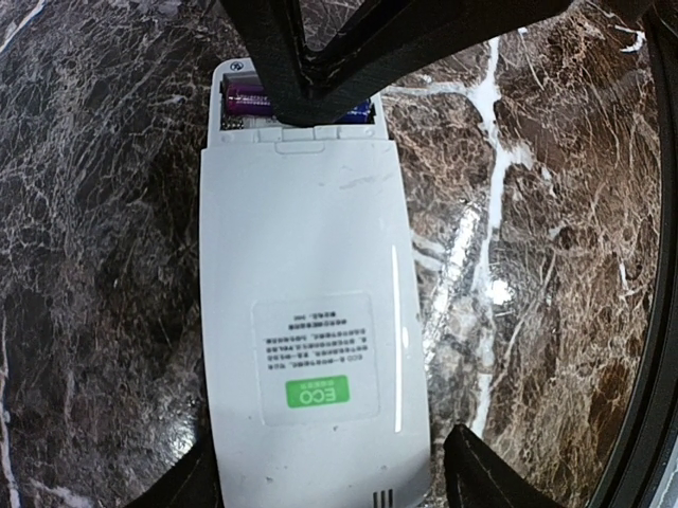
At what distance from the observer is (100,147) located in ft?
0.344

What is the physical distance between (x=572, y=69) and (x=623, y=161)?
0.165ft

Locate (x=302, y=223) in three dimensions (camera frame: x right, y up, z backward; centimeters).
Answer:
(-0.7, 0.8, -9.0)

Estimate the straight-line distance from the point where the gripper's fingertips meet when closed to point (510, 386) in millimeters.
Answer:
61

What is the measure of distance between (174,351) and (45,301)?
0.169 feet

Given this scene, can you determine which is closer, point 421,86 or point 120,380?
point 120,380

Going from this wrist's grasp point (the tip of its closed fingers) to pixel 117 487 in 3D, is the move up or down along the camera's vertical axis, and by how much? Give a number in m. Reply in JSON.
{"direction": "down", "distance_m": 0.023}

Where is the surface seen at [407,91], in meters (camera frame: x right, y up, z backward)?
(0.028, 0.059, -0.119)

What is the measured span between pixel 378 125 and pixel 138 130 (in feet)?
0.262

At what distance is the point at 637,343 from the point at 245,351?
15.8 cm

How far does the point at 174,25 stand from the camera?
0.115 m

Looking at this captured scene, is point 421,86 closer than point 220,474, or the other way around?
point 220,474

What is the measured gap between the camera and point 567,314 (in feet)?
0.371

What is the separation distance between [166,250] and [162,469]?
7.0 cm

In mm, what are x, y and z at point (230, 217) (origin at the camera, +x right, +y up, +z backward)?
(-25, 9, -88)

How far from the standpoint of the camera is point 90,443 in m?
0.090

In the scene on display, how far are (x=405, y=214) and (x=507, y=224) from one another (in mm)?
47

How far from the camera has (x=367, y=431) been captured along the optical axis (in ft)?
0.267

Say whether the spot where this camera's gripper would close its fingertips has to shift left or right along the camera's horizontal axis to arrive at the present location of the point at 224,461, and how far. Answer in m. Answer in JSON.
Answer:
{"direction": "left", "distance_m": 0.028}

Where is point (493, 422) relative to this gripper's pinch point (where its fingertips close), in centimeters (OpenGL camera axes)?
(5.2, -0.2, -1.2)

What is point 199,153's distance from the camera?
10.8 cm

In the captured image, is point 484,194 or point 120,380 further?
point 484,194

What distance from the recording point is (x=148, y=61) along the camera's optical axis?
0.365ft

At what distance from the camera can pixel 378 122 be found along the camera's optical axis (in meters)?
0.099

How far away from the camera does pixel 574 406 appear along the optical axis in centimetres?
10.8
